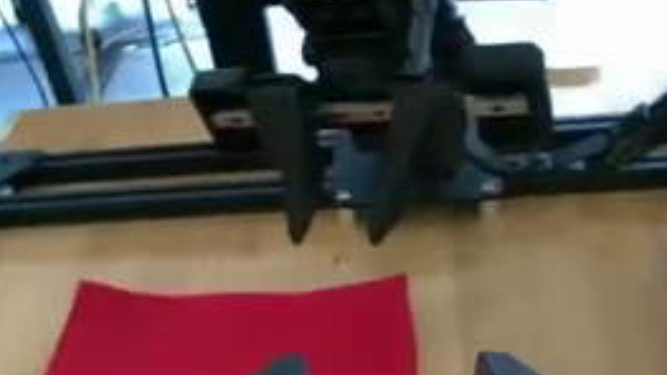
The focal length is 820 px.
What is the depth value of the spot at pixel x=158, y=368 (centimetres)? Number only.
52.2
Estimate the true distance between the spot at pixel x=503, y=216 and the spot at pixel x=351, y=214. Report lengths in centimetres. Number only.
11.6
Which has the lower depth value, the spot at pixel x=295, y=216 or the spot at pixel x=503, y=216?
spot at pixel x=295, y=216
